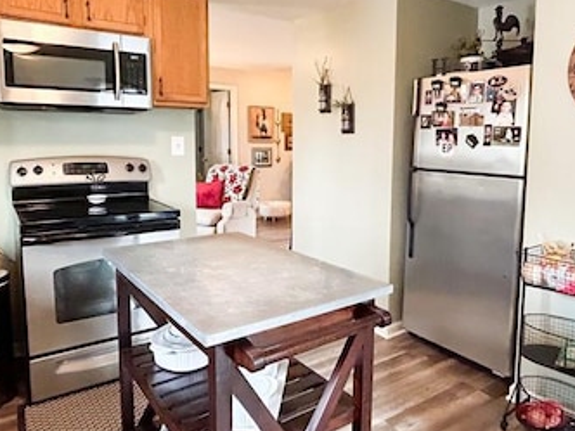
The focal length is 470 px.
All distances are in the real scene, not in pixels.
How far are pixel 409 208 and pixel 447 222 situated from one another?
0.30m

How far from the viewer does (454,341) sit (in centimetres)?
287

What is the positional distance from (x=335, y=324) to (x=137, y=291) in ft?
2.34

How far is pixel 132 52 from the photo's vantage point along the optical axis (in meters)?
2.68

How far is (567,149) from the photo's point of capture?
7.02 ft

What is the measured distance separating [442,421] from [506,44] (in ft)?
7.84

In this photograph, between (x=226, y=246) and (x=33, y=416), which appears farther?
(x=33, y=416)

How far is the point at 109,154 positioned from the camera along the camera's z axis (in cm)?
304

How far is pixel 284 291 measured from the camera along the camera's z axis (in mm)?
1333

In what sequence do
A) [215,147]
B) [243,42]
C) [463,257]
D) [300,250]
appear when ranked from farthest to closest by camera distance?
1. [215,147]
2. [243,42]
3. [300,250]
4. [463,257]

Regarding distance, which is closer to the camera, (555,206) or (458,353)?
(555,206)

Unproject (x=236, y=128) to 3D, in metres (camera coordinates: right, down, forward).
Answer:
(-0.79, -1.38, 7.31)

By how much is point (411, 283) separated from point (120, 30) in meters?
2.39

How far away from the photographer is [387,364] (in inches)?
113

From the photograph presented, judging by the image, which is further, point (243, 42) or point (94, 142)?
point (243, 42)

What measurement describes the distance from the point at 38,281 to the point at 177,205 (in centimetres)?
110

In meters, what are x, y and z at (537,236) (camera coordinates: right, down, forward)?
(1.26, 0.10, 2.31)

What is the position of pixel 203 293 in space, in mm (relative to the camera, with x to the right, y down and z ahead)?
(-228, 209, 1319)

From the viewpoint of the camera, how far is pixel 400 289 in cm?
327

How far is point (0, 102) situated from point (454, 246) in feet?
8.53

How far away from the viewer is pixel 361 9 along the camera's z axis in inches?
126

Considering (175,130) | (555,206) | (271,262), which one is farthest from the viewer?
(175,130)

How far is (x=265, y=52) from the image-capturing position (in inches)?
229
